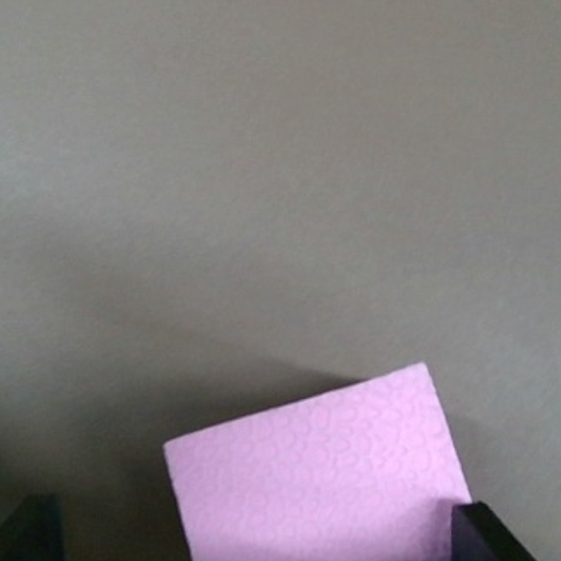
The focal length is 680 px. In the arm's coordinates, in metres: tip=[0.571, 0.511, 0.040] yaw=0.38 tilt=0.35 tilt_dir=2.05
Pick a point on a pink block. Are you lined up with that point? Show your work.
Pink block: pixel (314, 500)
Spot straight below the gripper: (261, 500)
Offset right in the image ≈ 0.014 m
Offset up in the image ≈ 0.002 m
Image right, in the arm's axes = (cos(yaw), sin(yaw)) = (cos(0.38), sin(0.38)) = (0.929, 0.371)
Image up, in the arm's axes = (-sin(yaw), cos(yaw)) = (-0.371, 0.929)
Move = offset right * image right + offset up * image up = 0.014 * (0.929, 0.371) + 0.002 * (-0.371, 0.929) = (0.012, 0.007) m
Goal = tip + move = (0.571, 0.511) + (0.012, 0.007) = (0.583, 0.518) m
Distance to move = sqrt(0.012^2 + 0.007^2) = 0.014 m
Lined up (within 0.02 m)? 0.014 < 0.02, so yes
